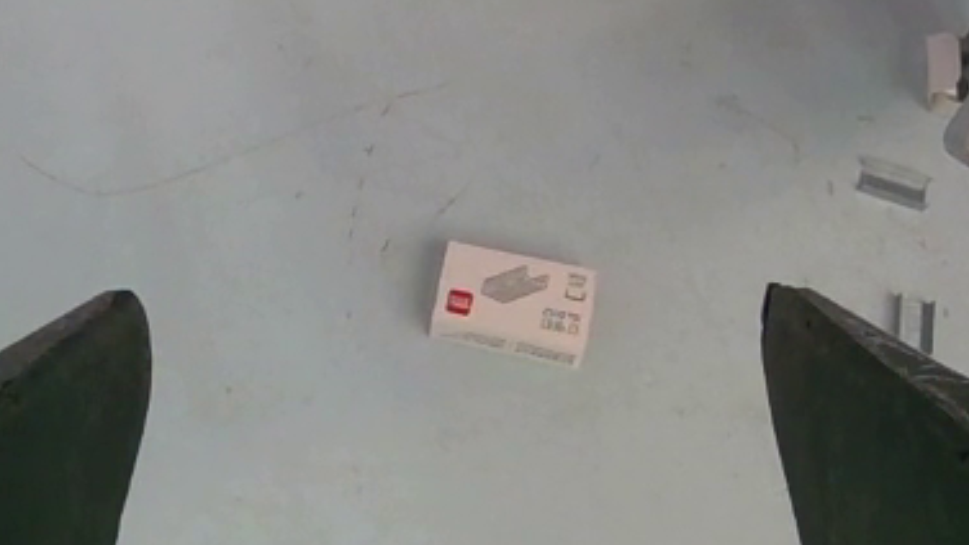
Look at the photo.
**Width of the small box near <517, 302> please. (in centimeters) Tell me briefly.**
About 3.4cm, judging by the image.

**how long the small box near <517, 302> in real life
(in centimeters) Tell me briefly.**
Probably 5.6cm.

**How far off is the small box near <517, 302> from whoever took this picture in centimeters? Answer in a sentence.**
The small box near <517, 302> sits about 38.6cm away.

